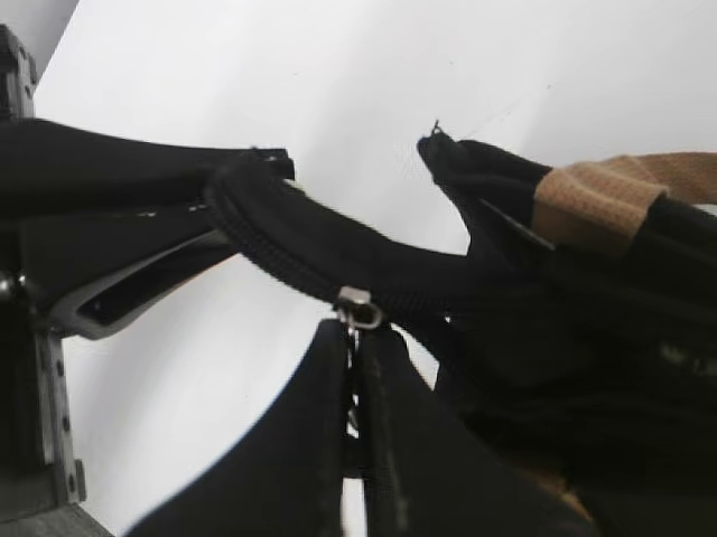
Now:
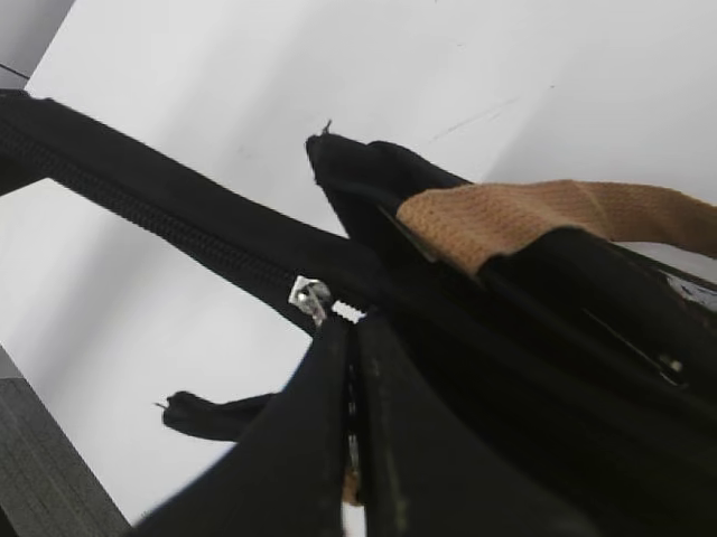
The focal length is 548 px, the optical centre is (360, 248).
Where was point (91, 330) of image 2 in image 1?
[114, 400]
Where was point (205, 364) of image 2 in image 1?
[251, 411]
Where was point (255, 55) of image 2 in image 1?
[253, 98]
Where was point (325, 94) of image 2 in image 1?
[333, 125]
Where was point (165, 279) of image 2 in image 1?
[191, 331]
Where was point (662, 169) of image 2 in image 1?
[682, 145]
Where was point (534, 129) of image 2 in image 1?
[552, 127]
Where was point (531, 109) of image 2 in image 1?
[544, 109]
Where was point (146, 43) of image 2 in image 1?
[132, 102]
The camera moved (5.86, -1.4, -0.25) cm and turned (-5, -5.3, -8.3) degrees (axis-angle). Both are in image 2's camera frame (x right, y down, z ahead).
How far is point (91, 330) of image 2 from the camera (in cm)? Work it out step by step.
Same point in image 1: (114, 400)
Lens distortion: small
Corrected for the turn = (114, 400) rotated by (5, 5.3, 8.3) degrees = (161, 314)
Shift in x = 161 - 91 = 70 px
Pixels from centre = 161 - 360 = -199 px
Depth = (focal length * move right - pixels from centre * move ahead) / shift = (548 * 5.86 - (-199) * (-0.25)) / 70 = (3211.28 - 49.75) / 70 = 3161.53 / 70 = 45.2 cm
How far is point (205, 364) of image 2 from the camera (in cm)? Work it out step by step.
Same point in image 1: (251, 411)
Lens distortion: small
Corrected for the turn = (251, 411) rotated by (5, 5.3, 8.3) degrees = (286, 345)
Shift in x = 286 - 205 = 81 px
Pixels from centre = 286 - 360 = -74 px
Depth = (focal length * move right - pixels from centre * move ahead) / shift = (548 * 5.86 - (-74) * (-0.25)) / 81 = (3211.28 - 18.5) / 81 = 3192.78 / 81 = 39.4 cm
